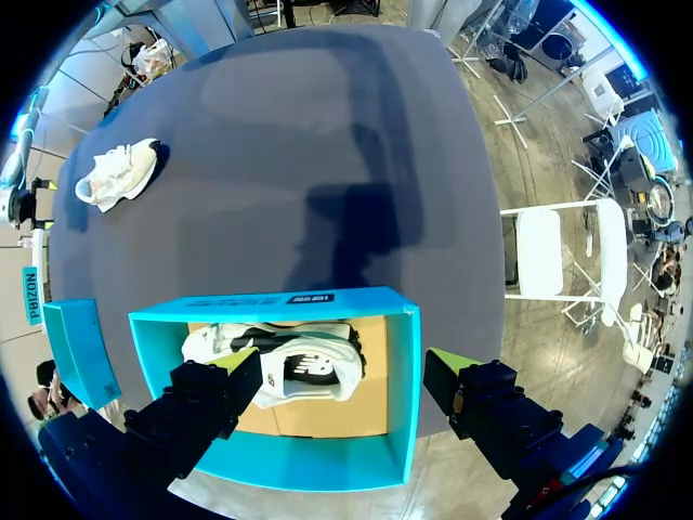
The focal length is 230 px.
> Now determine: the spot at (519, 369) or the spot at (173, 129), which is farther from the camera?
spot at (519, 369)
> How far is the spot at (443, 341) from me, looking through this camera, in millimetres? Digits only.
355
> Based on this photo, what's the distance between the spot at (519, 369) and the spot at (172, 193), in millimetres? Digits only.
2054
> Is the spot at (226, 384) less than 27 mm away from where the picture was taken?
no
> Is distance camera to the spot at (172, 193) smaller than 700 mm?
yes
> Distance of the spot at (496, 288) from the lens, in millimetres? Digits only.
355
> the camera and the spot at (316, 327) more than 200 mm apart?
yes
